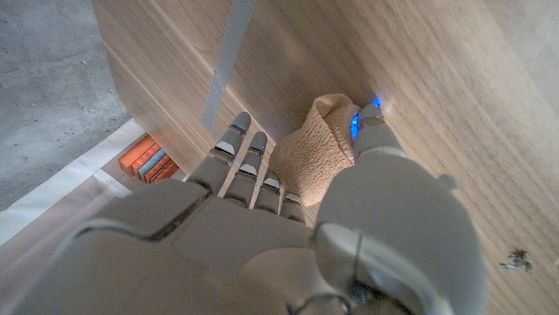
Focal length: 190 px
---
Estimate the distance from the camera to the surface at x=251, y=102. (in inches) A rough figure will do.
About 8 in.
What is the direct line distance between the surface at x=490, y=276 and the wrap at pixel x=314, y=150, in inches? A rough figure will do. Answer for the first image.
About 7 in.
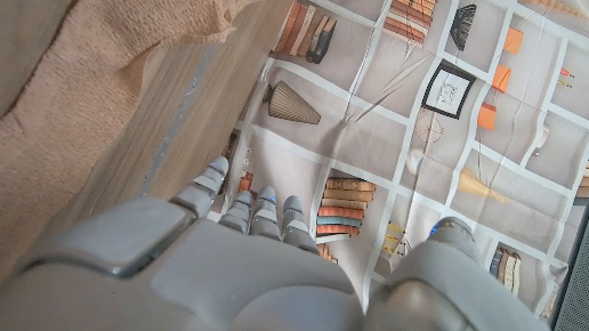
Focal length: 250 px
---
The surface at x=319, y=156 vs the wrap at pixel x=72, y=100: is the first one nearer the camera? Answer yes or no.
No.
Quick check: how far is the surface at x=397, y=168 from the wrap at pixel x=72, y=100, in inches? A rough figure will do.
About 22 in.
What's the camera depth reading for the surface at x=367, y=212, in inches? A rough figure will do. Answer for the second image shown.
About 22 in.
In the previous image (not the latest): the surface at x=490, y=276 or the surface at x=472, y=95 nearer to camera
The surface at x=472, y=95.
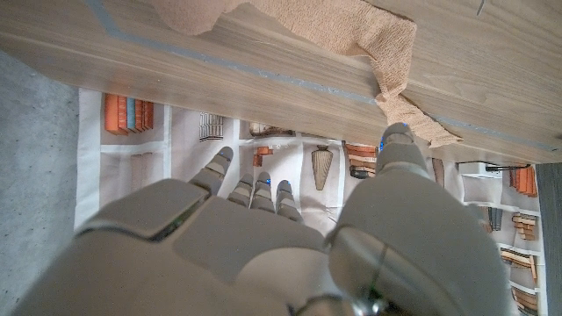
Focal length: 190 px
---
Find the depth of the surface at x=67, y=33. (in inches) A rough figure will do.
About 11 in.
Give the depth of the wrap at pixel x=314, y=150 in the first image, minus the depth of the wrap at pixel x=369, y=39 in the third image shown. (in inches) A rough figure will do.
-4 in.
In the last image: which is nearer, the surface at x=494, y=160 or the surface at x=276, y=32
The surface at x=276, y=32.
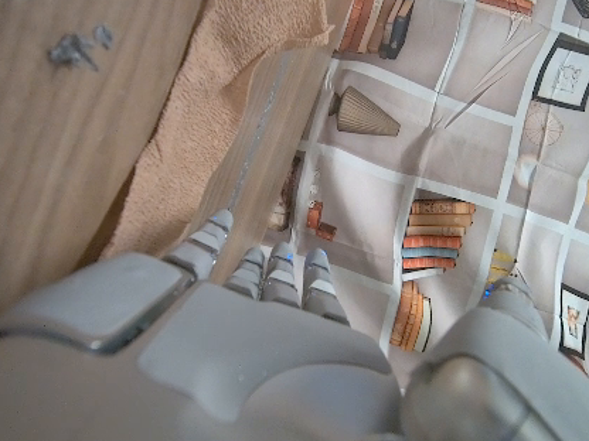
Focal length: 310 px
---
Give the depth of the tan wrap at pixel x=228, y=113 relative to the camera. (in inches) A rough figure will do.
About 8 in.
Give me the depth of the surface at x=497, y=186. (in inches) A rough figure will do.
About 21 in.
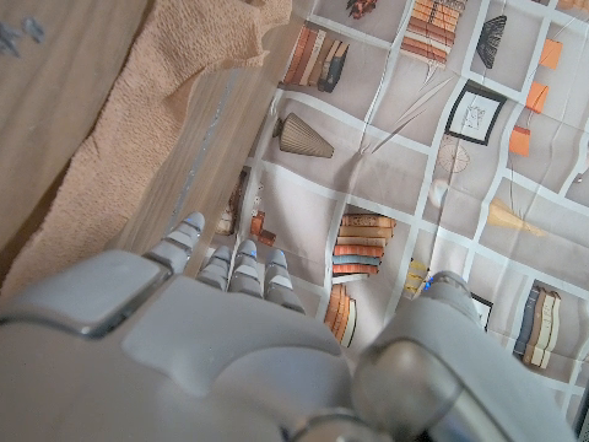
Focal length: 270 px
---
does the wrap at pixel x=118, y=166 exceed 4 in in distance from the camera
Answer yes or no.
Yes.
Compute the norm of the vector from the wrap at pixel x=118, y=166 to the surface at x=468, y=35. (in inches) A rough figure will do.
About 29 in.
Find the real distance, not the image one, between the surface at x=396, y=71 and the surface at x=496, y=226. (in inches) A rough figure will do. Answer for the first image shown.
About 5 in.
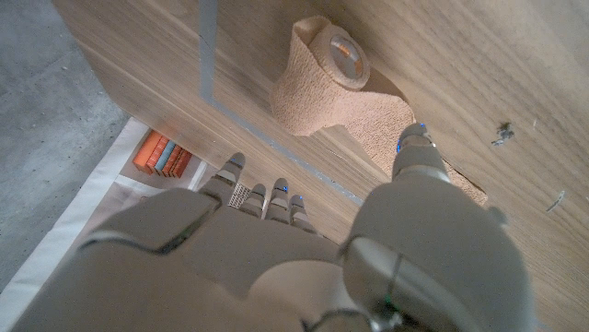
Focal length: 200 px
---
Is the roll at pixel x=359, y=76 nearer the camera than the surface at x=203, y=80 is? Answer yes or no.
Yes.
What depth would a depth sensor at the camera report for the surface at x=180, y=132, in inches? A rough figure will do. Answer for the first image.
About 14 in.
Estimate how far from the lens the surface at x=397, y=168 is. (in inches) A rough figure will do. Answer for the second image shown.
About 22 in.
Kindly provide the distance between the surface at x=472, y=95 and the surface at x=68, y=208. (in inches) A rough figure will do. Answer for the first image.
About 24 in.
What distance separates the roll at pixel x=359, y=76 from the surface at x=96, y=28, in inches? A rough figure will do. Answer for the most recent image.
About 14 in.
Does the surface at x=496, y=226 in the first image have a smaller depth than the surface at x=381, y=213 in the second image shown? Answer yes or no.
Yes.
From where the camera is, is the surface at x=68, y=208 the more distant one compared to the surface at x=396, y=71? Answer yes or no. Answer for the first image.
Yes.
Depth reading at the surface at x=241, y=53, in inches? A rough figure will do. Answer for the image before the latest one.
About 7 in.
